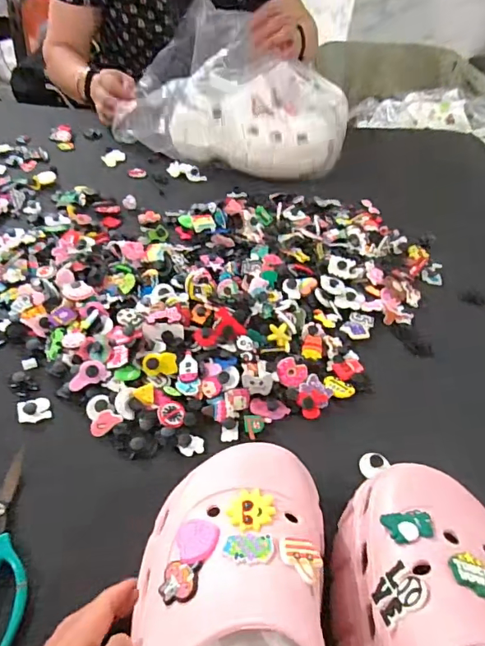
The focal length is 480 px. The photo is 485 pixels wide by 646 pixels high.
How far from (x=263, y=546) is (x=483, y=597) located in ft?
0.370

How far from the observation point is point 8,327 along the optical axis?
472mm

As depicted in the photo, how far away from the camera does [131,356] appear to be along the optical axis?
0.439 meters

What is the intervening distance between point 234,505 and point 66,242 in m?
0.392

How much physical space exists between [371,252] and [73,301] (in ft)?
1.191

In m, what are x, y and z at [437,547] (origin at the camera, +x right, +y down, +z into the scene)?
(0.109, 0.126, 0.265)

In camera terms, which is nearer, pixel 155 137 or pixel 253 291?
pixel 253 291

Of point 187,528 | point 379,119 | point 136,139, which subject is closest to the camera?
point 187,528

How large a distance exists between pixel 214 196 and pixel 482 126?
3.004 feet

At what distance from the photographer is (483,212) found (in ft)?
2.685

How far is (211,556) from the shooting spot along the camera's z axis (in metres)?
0.254

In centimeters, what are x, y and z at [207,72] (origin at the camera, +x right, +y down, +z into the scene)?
(-5.6, -39.5, 76.7)

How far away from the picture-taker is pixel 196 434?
40.4cm

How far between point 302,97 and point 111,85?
1.048ft

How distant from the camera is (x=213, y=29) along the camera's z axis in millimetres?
787

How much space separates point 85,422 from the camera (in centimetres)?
40.8

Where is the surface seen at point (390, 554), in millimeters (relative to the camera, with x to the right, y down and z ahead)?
(85, 132, 270)

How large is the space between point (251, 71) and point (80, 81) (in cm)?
35.4

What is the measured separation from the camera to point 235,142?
0.729 m

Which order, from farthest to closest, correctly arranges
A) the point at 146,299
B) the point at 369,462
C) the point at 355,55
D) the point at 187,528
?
the point at 355,55, the point at 146,299, the point at 369,462, the point at 187,528

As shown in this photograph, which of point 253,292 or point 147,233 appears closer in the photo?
point 253,292

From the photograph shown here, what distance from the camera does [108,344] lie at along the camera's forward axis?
44.7cm

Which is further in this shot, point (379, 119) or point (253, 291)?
point (379, 119)
